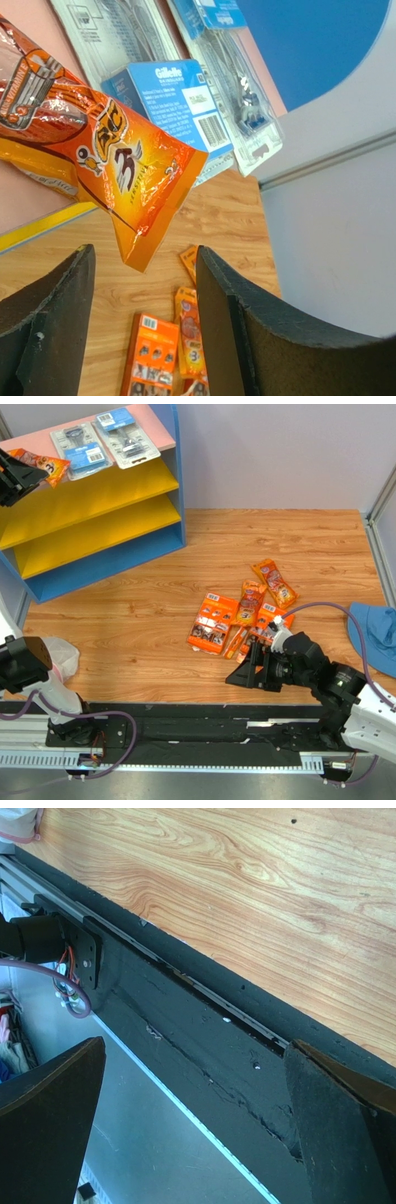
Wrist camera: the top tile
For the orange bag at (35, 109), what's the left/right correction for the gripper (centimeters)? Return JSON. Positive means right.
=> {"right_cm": -4.8}
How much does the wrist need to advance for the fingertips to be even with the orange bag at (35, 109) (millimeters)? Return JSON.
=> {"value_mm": 52}
